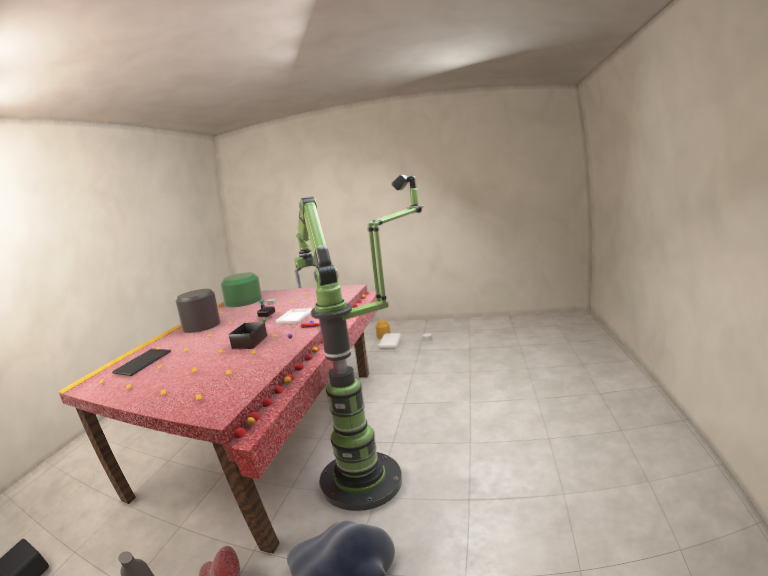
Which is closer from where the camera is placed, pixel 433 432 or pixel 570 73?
pixel 433 432

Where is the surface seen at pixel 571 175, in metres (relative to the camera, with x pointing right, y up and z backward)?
(1.939, 1.163, -3.434)

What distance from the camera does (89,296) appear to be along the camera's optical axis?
7.841 ft

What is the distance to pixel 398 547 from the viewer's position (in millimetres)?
1304

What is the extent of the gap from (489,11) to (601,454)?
8.395ft

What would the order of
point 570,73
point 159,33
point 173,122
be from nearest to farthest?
point 159,33 → point 570,73 → point 173,122

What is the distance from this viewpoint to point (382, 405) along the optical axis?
8.141 feet

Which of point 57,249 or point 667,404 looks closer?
point 667,404

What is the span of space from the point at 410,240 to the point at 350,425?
2.66 metres

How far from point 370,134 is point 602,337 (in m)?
3.07

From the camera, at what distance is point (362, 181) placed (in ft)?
12.78

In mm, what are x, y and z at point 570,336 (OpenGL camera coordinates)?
(1721, -448, -3156)

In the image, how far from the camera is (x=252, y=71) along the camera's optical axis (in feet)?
7.63

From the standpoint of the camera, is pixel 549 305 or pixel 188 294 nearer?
pixel 188 294

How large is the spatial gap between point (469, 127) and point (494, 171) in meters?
0.52

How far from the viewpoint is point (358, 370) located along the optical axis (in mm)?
2911

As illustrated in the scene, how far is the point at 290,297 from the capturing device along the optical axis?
8.856ft

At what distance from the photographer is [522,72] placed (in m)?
2.89

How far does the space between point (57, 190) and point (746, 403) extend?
451.9 centimetres

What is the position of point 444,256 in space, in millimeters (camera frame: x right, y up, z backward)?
(639, 333, -3926)

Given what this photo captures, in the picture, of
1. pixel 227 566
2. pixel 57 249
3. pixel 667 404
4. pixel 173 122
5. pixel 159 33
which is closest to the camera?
pixel 227 566

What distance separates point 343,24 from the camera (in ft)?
5.98

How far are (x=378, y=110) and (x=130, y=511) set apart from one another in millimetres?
4013
